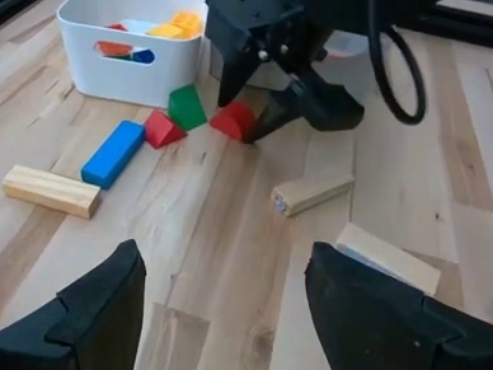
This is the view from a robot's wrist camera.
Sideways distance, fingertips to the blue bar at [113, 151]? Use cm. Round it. left: 7 cm
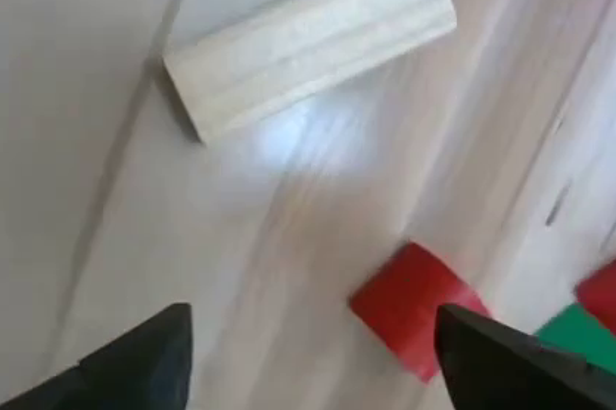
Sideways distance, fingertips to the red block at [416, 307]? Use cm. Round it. right: 3 cm
